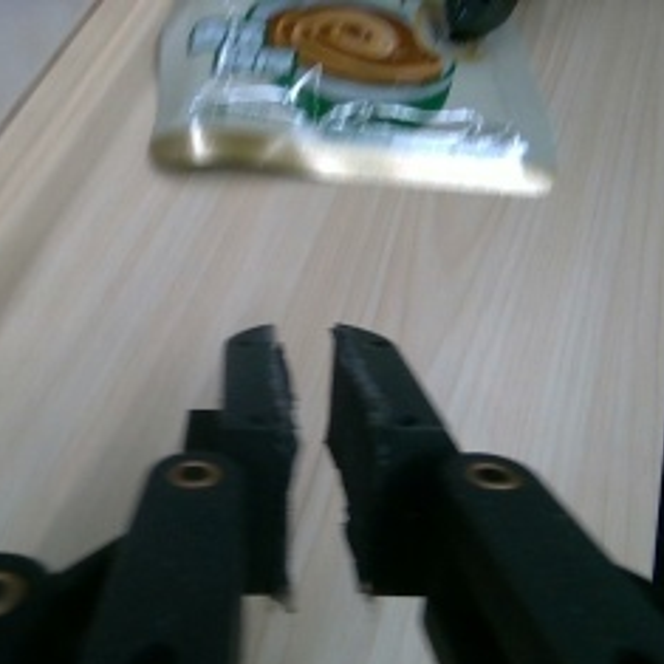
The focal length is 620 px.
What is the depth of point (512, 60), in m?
0.21
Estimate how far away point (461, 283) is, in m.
0.18
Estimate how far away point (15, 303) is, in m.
0.16
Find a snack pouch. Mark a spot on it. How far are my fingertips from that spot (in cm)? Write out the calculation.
Where the fingertips would meet: at (304, 380), depth ~ 11.4 cm
Snack pouch: at (329, 91), depth ~ 18.7 cm
Ahead = object depth - fingertip depth = 18.7 - 11.4 = 7.3 cm
Right of the fingertips ~ 1.4 cm
Down from the fingertips ~ -8.3 cm
Total distance = sqrt(ahead**2 + right**2 + down**2) = sqrt(7.3**2 + 1.4**2 + (-8.3)**2) = 11.1 cm
